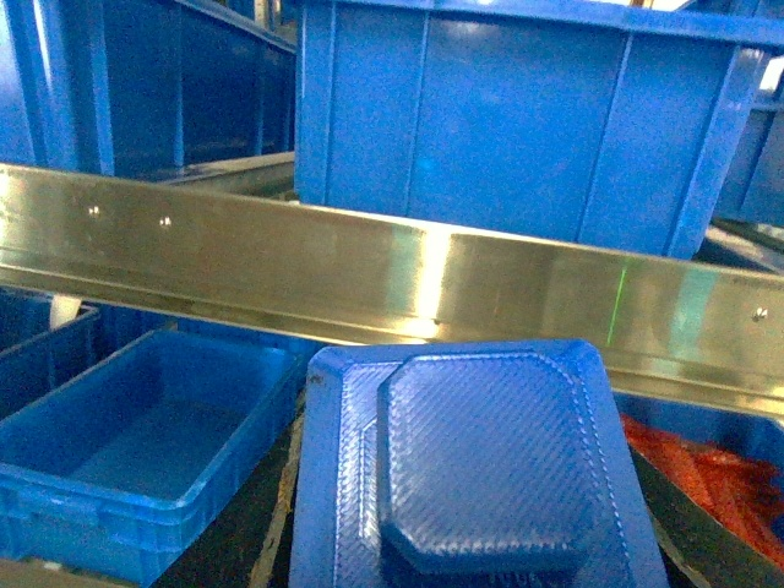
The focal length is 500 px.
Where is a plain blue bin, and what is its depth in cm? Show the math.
Position in the image: (570, 121)
Edges: (298, 95), (738, 140)
Size in the image = √((738 − 298)² + (140 − 95)²) = 442 px
Actual size ≈ 31.1 cm
Distance = focal length × actual size ÷ size in the image = 500 × 31.1 ÷ 442 = 35.2 cm
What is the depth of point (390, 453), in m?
0.06
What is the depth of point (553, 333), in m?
0.34
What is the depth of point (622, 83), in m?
0.33
